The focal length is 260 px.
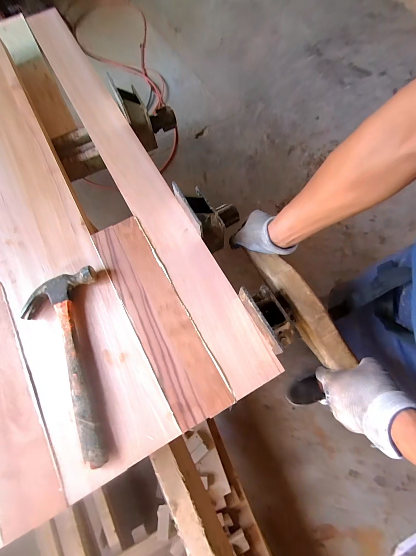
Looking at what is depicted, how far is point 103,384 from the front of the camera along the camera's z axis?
0.40 meters

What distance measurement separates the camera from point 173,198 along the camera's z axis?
51.1 cm

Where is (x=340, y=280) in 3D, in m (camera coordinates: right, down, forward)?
(0.623, 0.012, 1.211)

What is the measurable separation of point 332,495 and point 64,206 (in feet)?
4.70

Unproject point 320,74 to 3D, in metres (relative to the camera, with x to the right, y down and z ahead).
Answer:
(0.649, -1.166, 1.477)

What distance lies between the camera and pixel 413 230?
1.26m

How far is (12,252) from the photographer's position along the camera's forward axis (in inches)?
18.99

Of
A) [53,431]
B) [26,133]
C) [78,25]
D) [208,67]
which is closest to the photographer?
[53,431]

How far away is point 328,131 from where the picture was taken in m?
1.46

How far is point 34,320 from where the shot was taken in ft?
1.43

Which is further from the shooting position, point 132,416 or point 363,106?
point 363,106

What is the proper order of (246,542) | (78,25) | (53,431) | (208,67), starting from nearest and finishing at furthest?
(53,431)
(246,542)
(208,67)
(78,25)

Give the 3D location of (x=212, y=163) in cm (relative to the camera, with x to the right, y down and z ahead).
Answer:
(2.7, -69.8, 156.4)

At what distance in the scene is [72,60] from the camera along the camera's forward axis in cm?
67.3

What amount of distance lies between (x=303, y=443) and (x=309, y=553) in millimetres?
367

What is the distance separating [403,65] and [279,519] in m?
2.35

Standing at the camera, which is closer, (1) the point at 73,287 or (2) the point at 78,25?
(1) the point at 73,287

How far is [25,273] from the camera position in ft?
1.53

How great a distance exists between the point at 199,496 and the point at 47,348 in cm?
37.5

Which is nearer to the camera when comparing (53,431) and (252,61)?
(53,431)

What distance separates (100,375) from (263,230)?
378mm

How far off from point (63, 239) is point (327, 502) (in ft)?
4.56

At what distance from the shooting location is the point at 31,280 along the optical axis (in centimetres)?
46.2
